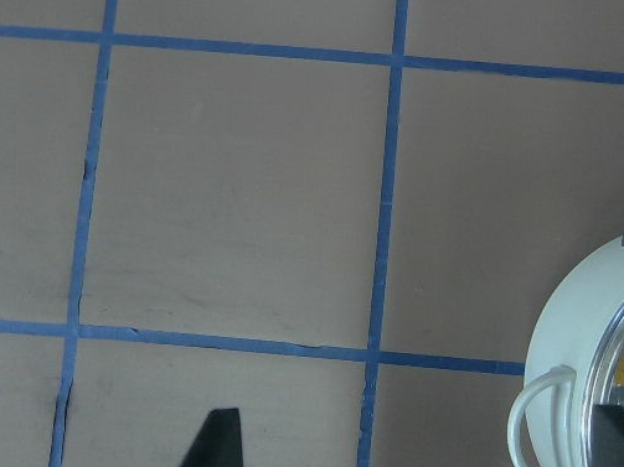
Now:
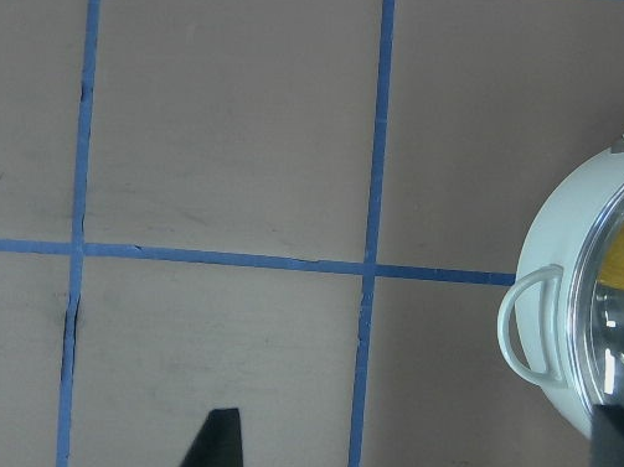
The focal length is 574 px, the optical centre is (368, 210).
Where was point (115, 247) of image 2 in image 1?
[112, 329]
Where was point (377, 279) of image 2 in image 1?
[381, 366]
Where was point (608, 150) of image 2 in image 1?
[619, 240]
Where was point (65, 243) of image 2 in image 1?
[60, 324]
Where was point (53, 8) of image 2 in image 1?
[60, 86]
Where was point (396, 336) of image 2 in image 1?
[400, 427]
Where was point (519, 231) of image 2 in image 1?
[527, 318]
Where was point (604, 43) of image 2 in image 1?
[611, 129]
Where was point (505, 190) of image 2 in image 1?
[513, 275]
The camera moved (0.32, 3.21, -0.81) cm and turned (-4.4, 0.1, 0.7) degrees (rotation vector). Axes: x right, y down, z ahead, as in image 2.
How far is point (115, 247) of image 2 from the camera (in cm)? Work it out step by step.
Same point in image 1: (112, 329)
Lens distortion: small
Corrected for the turn = (112, 329) rotated by (4.4, -0.1, -0.7) degrees = (115, 287)
Shift in y = 287 − 247 = 40 px
Pixels from centre = 287 − 210 = 77 px
Depth = (focal length × move down − pixels from centre × move ahead) ÷ shift = (574 × 3.21 − 77 × (-0.81)) ÷ 40 = (1842.54 − (-62.37)) ÷ 40 = 1904.91 ÷ 40 = 47.6 cm
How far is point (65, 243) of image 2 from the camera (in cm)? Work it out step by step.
Same point in image 1: (60, 324)
Lens distortion: small
Corrected for the turn = (60, 324) rotated by (4.4, -0.1, -0.7) degrees = (64, 283)
Shift in y = 283 − 243 = 40 px
Pixels from centre = 283 − 210 = 73 px
Depth = (focal length × move down − pixels from centre × move ahead) ÷ shift = (574 × 3.21 − 73 × (-0.81)) ÷ 40 = (1842.54 − (-59.13)) ÷ 40 = 1901.67 ÷ 40 = 47.5 cm
